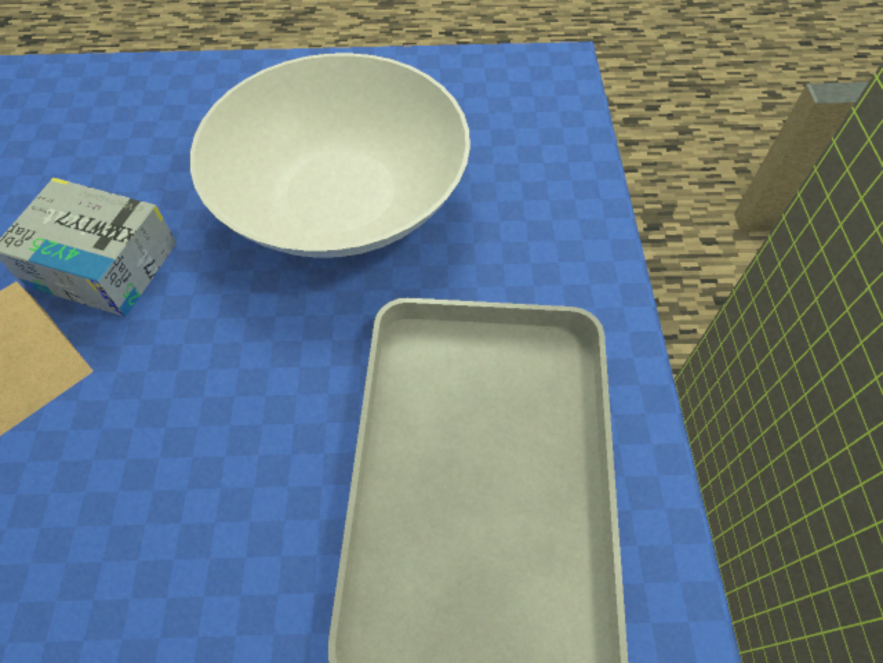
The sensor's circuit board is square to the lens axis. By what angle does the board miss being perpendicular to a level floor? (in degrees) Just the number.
59
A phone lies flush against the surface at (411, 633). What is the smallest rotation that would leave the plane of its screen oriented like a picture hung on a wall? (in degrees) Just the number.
90
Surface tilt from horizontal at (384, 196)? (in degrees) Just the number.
0
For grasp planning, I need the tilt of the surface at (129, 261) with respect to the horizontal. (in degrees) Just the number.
90
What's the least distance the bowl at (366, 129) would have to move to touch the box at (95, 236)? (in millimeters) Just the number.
31
